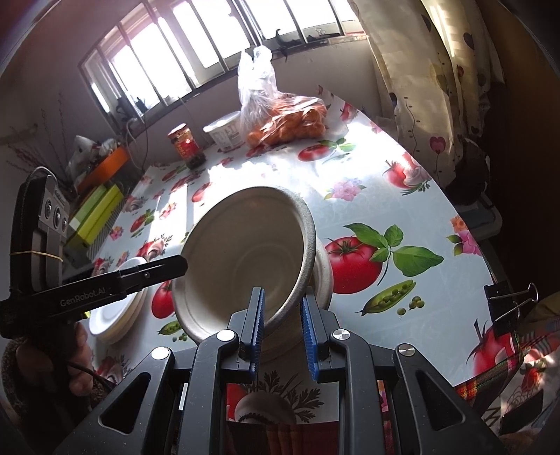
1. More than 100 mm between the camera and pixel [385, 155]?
yes
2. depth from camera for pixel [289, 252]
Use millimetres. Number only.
174
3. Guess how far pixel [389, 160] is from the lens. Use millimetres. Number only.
281
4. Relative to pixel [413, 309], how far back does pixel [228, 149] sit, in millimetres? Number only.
420
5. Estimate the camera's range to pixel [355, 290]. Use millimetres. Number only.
185
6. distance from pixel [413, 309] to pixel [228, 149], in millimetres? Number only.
586
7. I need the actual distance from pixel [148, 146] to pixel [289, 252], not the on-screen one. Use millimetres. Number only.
884
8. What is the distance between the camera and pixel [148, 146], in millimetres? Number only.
727
